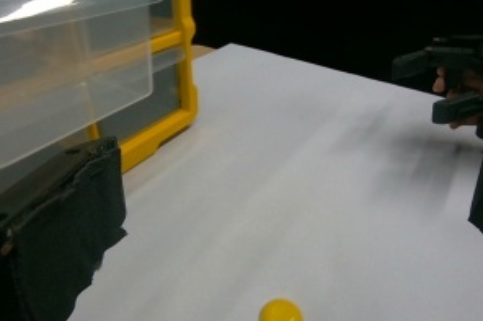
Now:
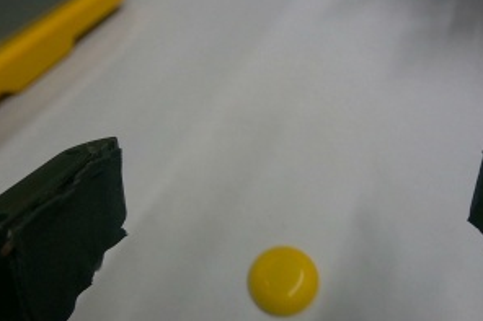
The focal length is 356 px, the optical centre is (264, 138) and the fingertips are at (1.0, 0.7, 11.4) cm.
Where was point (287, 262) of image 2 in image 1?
[285, 308]
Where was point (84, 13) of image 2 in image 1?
[169, 129]
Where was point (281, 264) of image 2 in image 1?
[281, 309]
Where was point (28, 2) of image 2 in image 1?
[140, 119]
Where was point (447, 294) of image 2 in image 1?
out of view
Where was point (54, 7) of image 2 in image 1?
[153, 123]
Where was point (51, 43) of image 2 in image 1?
[146, 146]
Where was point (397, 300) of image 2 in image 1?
out of view
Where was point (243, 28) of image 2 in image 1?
[273, 153]
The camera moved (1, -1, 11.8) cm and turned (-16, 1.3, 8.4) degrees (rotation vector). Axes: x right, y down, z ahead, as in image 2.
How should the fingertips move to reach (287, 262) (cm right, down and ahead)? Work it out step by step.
Match in image 1: (285, 308)
Lens distortion: small
With the camera's turn undone = (285, 308) rotated by (16, -1.3, -8.4) degrees = (291, 194)
Shift in y = 194 - 262 = -68 px
Pixels from centre = 194 - 138 = 56 px
Depth = (focal length · move down - pixels from centre · move ahead) / shift = (356 · (-1) - 56 · 11.8) / (-68) = (-356 - 660.8) / (-68) = -1016.8 / (-68) = 15.0 cm
Right of the camera = (x - centre x) · depth / focal length = (287 - 264) · 15.0 / 356 = 1.0 cm
Down from the camera = (y - centre y) · depth / focal length = (262 - 138) · 15.0 / 356 = 5.2 cm
From the fingertips = (right, down, depth) - fingertips = (1.0, 5.2, 15.0) - (1.0, 0.7, 11.4) = (0.0, 4.5, 3.6) cm
Would closing now pinch that exact spot? no
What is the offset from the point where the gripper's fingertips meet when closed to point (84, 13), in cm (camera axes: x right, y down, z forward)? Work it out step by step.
Match in image 1: (169, 129)
Lens distortion: small
With the camera's turn undone = (169, 129) rotated by (16, -1.3, -8.4) degrees = (148, 42)
Shift in x = 148 - 84 = 64 px
Pixels from centre = 148 - 264 = -116 px
Depth = (focal length · move right - pixels from centre · move ahead) / shift = (356 · 1 - (-116) · 11.8) / 64 = (356 - (-1368.8)) / 64 = 1724.8 / 64 = 26.9 cm
Right of the camera ≈ -13.7 cm
Down from the camera ≈ -9.6 cm
From the fingertips = (right, down, depth) - fingertips = (-13.7, -9.6, 26.9) - (1.0, 0.7, 11.4) = (-14.7, -10.3, 15.5) cm
Would closing now pinch that exact spot? no
